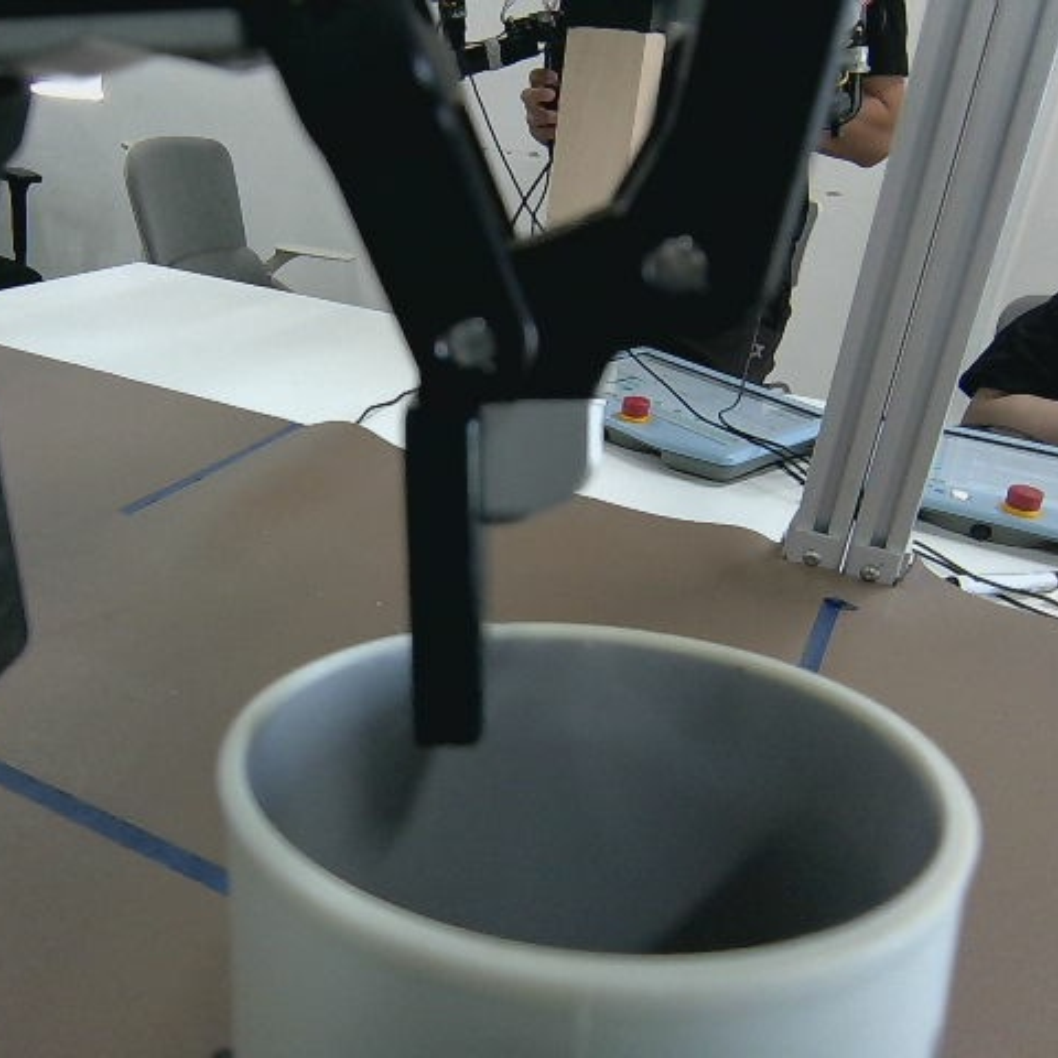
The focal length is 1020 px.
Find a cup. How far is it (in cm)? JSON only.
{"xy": [691, 854], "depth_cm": 15.0}
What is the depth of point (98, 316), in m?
1.358
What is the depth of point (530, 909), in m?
0.157
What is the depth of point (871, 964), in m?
0.096
